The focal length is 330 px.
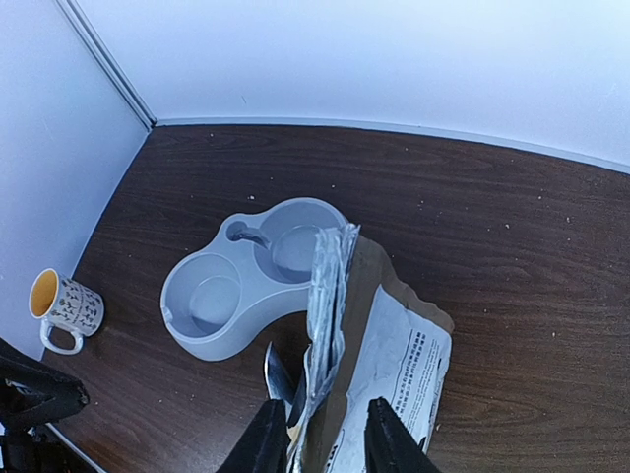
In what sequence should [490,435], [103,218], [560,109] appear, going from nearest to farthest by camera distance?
[490,435] → [560,109] → [103,218]

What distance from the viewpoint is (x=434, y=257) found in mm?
447

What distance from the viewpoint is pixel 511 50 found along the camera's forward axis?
1.265 feet

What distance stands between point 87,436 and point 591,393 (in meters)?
0.771

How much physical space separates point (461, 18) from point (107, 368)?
77.1 cm

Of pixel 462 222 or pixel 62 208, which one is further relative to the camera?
pixel 62 208

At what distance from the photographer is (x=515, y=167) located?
490mm

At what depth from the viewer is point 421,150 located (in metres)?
0.540

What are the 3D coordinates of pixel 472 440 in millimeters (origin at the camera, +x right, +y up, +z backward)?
(185, -250, -321)

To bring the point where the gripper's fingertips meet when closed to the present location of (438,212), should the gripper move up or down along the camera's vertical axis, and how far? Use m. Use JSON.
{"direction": "up", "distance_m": 0.088}

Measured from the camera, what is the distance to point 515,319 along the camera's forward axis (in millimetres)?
381

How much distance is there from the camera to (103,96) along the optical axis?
0.621m

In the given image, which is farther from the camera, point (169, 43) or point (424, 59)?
point (169, 43)

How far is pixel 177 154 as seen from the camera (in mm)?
659

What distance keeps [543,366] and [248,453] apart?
1.418ft

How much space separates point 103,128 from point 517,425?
953 millimetres

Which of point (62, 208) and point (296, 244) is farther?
point (62, 208)

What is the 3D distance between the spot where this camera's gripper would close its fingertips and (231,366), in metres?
0.378

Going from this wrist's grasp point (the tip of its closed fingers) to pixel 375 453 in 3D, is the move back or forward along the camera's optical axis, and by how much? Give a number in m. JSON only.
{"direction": "back", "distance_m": 0.018}

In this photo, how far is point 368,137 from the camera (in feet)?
1.887

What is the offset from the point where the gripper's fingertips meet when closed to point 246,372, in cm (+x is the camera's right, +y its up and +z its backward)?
(-10.1, -13.2, -32.6)

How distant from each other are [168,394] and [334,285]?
0.442 meters

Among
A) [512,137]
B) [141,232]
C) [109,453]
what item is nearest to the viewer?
[109,453]

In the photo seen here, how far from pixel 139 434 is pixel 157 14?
719 mm

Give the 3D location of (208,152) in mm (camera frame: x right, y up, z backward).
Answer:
(-227, 167, -640)

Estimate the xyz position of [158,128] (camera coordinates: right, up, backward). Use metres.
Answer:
(-0.394, 0.259, -0.725)

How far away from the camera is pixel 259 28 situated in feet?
1.580
